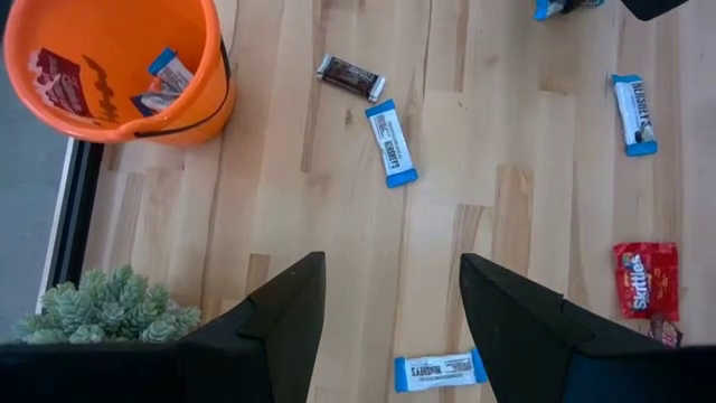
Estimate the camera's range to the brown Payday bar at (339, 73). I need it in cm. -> 41.6
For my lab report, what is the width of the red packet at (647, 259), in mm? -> 68
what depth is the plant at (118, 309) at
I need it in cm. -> 29.2
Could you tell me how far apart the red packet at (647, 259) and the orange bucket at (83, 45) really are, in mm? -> 615
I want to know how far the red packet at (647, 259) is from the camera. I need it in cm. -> 39.1
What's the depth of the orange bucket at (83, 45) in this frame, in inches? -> 13.4
